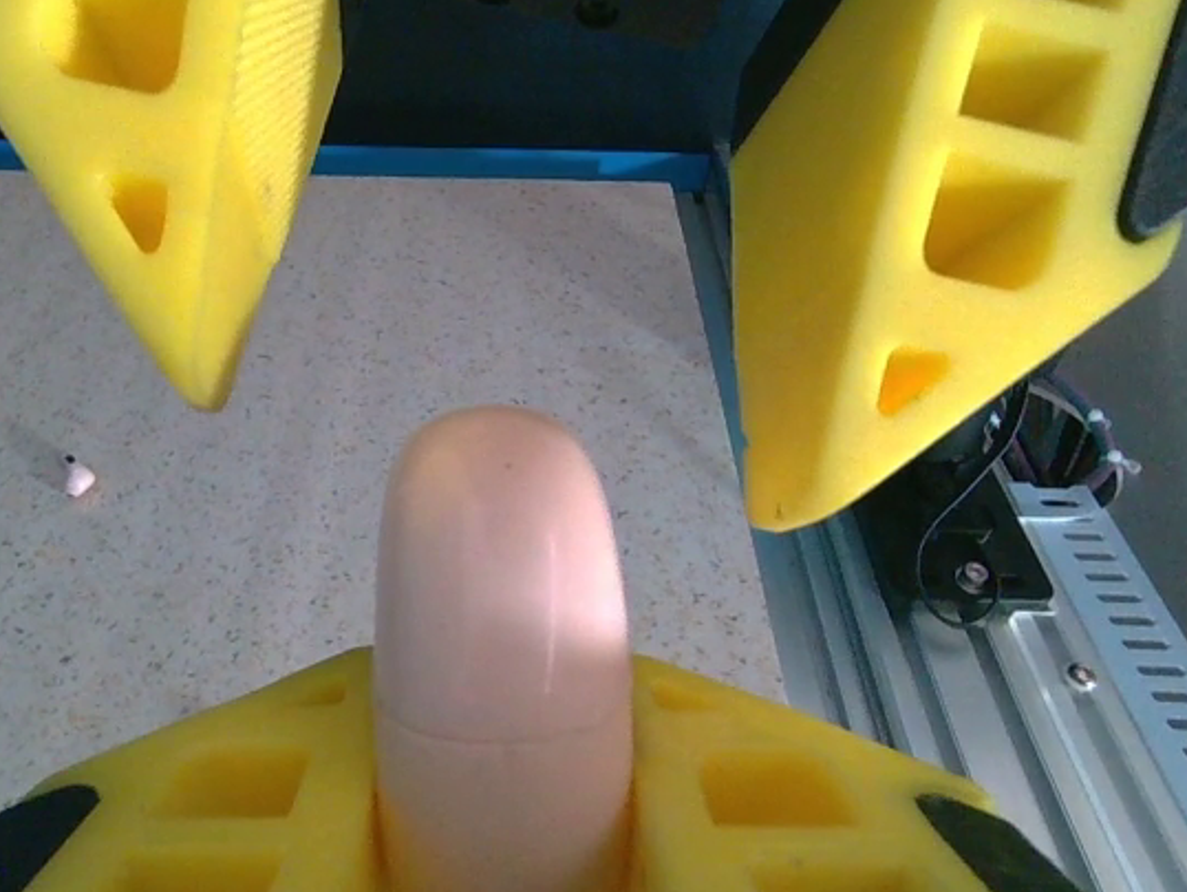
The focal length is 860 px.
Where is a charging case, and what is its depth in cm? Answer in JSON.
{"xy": [497, 630], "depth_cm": 5.9}
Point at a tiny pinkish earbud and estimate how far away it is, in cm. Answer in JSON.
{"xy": [78, 480], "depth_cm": 40.2}
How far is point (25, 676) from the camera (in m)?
0.340
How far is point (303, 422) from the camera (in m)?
0.444
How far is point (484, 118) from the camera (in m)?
0.658
